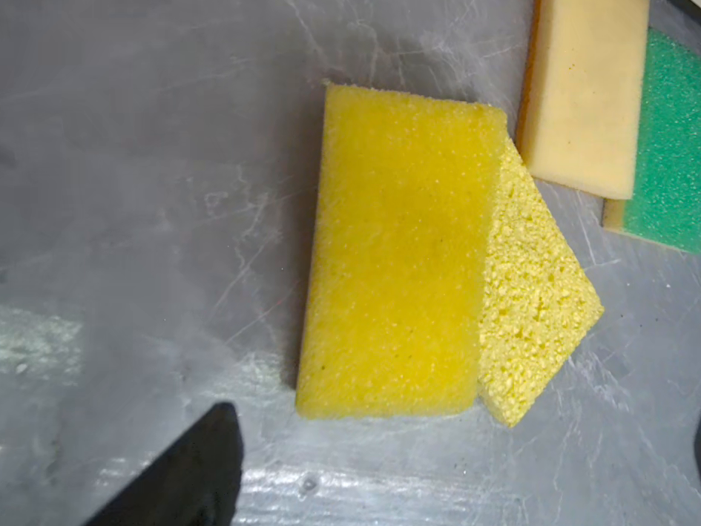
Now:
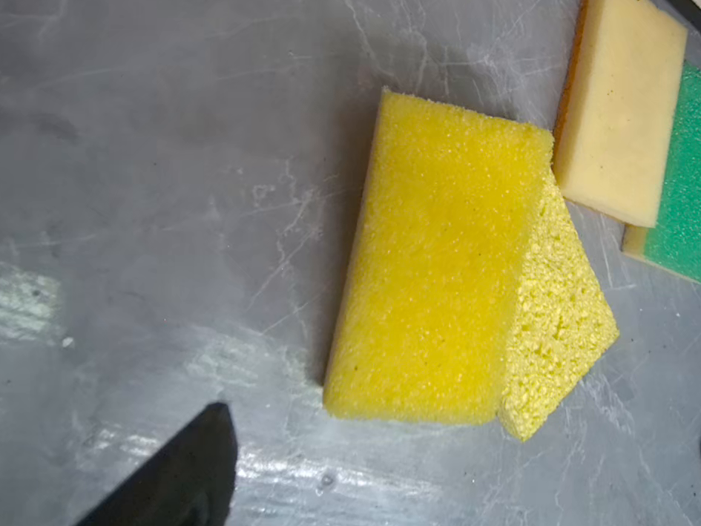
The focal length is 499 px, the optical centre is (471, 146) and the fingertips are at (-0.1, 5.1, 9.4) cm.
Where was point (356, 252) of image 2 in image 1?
[314, 250]
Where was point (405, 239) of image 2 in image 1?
[362, 231]
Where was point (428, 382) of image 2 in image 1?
[400, 375]
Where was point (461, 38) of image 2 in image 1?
[412, 27]
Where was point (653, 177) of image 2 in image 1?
[625, 148]
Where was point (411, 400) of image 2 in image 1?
[384, 395]
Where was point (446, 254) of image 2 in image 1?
[406, 244]
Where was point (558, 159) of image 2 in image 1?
[523, 138]
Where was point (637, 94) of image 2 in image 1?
[601, 66]
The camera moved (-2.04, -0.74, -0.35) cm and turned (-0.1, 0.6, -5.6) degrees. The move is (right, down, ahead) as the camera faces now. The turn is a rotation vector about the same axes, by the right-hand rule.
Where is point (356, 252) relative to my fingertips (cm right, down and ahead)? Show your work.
Same point in image 1: (314, 250)
Lens distortion: small
Without the rotation = (314, 250) rotated by (0.1, -0.6, 5.6) degrees = (299, 233)
Shift in x = 299 - 356 = -57 px
Pixels from centre = 299 - 471 = -172 px
Depth = (focal length * move right - pixels from centre * move ahead) / shift = (499 * (-2.04) - (-172) * (-0.35)) / (-57) = (-1017.96 - 60.2) / (-57) = -1078.16 / (-57) = 18.9 cm
Right of the camera ~ -4.3 cm
Down from the camera ~ 3.8 cm
From the fingertips = (right, down, depth) - fingertips = (-4.3, 3.8, 18.9) - (-0.1, 5.1, 9.4) = (-4.2, -1.3, 9.5) cm
Between the fingers? no
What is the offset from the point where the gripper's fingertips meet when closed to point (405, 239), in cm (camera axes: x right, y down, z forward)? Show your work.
Same point in image 1: (362, 231)
Lens distortion: small
Without the rotation = (362, 231) rotated by (0.1, -0.6, 5.6) degrees = (349, 219)
Shift in x = 349 - 405 = -56 px
Pixels from centre = 349 - 471 = -122 px
Depth = (focal length * move right - pixels from centre * move ahead) / shift = (499 * (-2.04) - (-122) * (-0.35)) / (-56) = (-1017.96 - 42.7) / (-56) = -1060.66 / (-56) = 18.9 cm
Right of the camera ~ -2.5 cm
Down from the camera ~ 3.3 cm
From the fingertips = (right, down, depth) - fingertips = (-2.5, 3.3, 18.9) - (-0.1, 5.1, 9.4) = (-2.4, -1.8, 9.5) cm
Between the fingers? no
